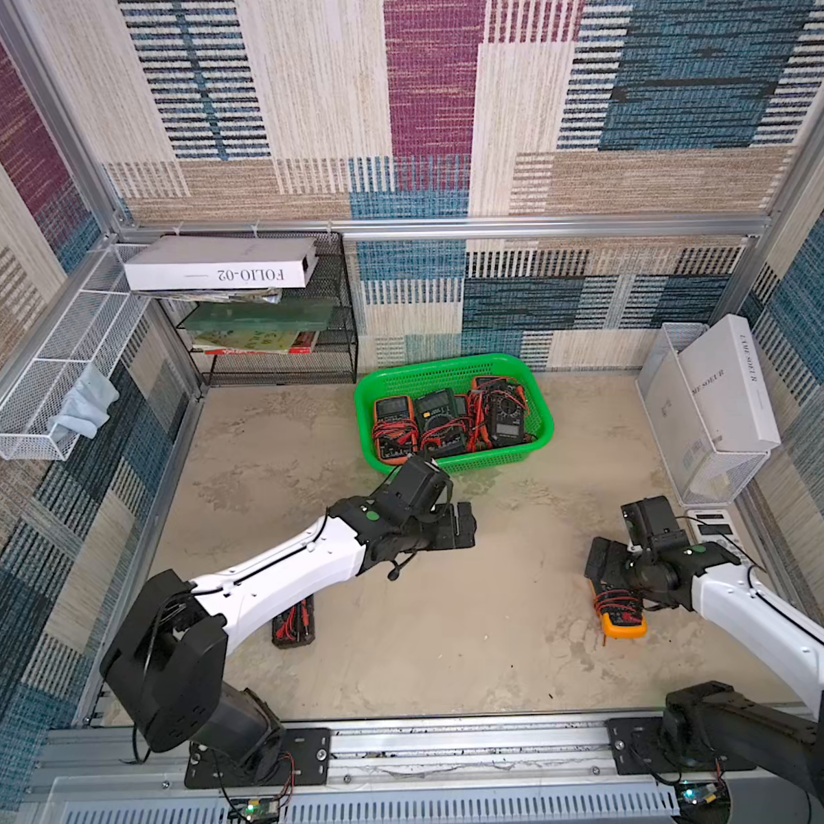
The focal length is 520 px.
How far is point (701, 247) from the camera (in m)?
1.02
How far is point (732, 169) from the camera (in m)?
0.90
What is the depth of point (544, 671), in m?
0.82
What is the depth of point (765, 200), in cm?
94.6
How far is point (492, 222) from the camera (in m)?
0.99
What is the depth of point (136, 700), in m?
0.44
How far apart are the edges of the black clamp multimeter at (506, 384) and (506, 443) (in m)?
0.12
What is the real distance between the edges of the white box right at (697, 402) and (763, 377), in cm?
11.3
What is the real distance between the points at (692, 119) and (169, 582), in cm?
98.2
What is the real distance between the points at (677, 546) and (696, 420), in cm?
32.8
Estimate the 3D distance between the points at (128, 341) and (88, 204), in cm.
27.2
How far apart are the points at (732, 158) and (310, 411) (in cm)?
94.0
